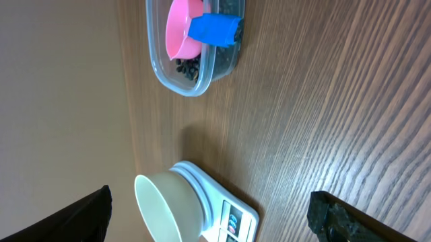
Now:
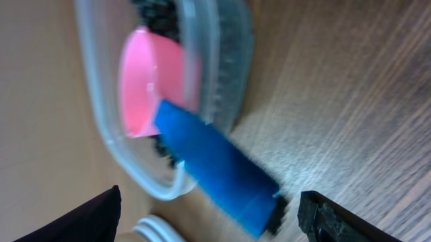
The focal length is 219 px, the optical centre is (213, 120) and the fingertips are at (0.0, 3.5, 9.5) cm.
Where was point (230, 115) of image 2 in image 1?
[234, 46]
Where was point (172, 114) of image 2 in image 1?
[199, 20]
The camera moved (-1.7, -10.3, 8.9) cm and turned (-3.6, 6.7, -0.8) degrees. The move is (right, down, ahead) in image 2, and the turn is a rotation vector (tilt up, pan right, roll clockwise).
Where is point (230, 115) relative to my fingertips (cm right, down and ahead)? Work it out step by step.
In image 1: (234, 46)
Lens distortion: small
Corrected for the turn = (234, 46) rotated by (3.6, -6.7, 0.8) degrees = (210, 31)
Shift in y = 31 - 115 = -84 px
Pixels from centre = 31 - 120 = -89 px
Depth = (focal length * move down - pixels from centre * move ahead) / shift = (219 * (-10.3) - (-89) * 8.9) / (-84) = (-2255.7 - (-792.1)) / (-84) = -1463.6 / (-84) = 17.4 cm
Right of the camera = (x - centre x) * depth / focal length = (230 - 213) * 17.4 / 219 = 1.4 cm
Down from the camera = (y - centre y) * depth / focal length = (115 - 120) * 17.4 / 219 = -0.4 cm
Offset = (right, down, depth) - fingertips = (1.4, -0.4, 17.4) - (0.0, 3.5, 9.5) = (1.4, -3.9, 7.9) cm
Would closing now pinch that exact spot? no
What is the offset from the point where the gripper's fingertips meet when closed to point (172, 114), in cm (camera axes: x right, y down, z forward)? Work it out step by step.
In image 1: (199, 20)
Lens distortion: small
Corrected for the turn = (199, 20) rotated by (3.6, -6.7, 0.8) degrees = (174, 1)
Shift in y = 1 - 114 = -113 px
Pixels from centre = 1 - 120 = -119 px
Depth = (focal length * move down - pixels from centre * move ahead) / shift = (219 * (-10.3) - (-119) * 8.9) / (-113) = (-2255.7 - (-1059.1)) / (-113) = -1196.6 / (-113) = 10.6 cm
Right of the camera = (x - centre x) * depth / focal length = (172 - 213) * 10.6 / 219 = -2.0 cm
Down from the camera = (y - centre y) * depth / focal length = (114 - 120) * 10.6 / 219 = -0.3 cm
Offset = (right, down, depth) - fingertips = (-2.0, -0.3, 10.6) - (0.0, 3.5, 9.5) = (-2.0, -3.8, 1.1) cm
Would closing now pinch that exact spot? no
